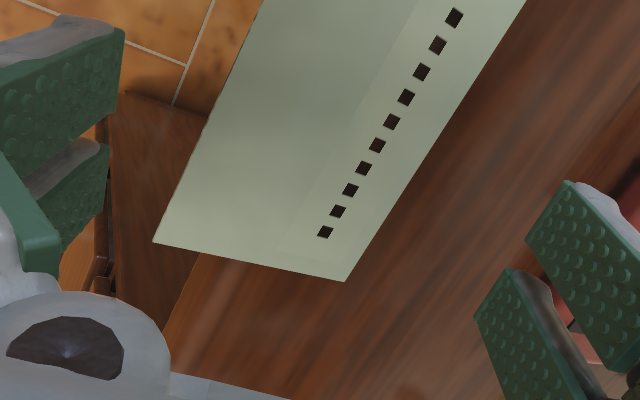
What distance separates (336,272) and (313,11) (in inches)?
3.99

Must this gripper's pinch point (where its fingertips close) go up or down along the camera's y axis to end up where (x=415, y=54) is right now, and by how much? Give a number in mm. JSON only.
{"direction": "up", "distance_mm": 45}

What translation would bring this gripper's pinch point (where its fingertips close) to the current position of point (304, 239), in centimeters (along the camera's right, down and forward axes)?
(-0.7, 1.6, 5.0)

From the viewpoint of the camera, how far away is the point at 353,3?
139 millimetres

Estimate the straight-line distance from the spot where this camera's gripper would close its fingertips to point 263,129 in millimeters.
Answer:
34

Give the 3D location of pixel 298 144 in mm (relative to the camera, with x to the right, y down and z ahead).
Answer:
(-7, -18, 157)

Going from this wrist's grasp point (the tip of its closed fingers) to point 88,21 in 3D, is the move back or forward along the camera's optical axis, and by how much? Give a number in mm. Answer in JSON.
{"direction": "back", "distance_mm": 27}

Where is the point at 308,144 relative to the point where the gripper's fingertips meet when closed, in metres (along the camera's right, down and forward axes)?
(-0.005, -0.017, 0.029)

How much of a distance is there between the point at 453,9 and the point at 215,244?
0.358ft

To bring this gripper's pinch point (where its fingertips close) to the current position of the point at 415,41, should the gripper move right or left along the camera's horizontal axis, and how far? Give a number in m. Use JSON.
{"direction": "right", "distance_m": 0.029}

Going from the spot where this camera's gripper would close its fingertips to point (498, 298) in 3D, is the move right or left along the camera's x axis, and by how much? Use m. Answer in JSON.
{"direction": "right", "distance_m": 0.049}

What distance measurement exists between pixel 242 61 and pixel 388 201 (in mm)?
79

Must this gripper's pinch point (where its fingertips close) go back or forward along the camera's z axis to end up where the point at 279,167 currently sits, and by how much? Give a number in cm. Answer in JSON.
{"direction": "forward", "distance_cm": 3.0}

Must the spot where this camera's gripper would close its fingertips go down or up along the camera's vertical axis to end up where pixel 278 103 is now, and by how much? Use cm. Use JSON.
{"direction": "up", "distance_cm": 2.8}

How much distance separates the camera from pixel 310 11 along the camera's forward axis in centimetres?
13.6

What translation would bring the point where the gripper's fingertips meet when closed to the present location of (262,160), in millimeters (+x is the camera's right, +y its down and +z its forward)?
(-20, -11, 26)

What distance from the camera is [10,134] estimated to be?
77 mm

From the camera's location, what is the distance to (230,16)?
86.1cm

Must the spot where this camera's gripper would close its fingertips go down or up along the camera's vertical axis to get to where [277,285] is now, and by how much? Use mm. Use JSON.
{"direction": "down", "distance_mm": 35}

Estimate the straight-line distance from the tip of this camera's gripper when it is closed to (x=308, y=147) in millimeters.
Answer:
34
